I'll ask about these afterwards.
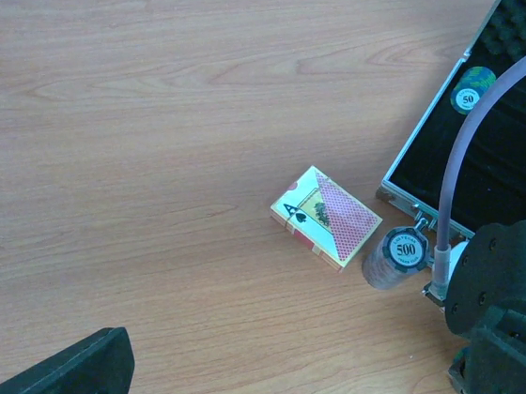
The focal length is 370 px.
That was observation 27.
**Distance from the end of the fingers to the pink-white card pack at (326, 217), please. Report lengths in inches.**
10.3

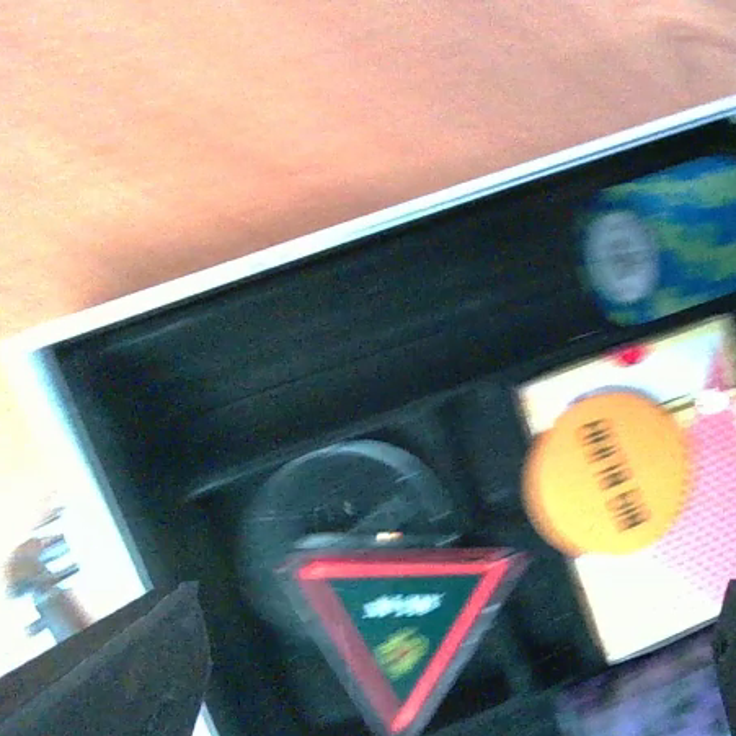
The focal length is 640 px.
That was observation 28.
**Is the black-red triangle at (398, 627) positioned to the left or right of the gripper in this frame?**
left

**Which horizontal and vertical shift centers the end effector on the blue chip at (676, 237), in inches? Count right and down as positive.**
[+2.2, -1.4]

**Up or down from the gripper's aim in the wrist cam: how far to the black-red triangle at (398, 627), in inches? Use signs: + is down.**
+2.9

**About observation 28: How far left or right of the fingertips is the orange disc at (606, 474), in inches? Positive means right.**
+1.6

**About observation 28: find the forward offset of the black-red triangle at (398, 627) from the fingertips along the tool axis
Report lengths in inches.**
2.7

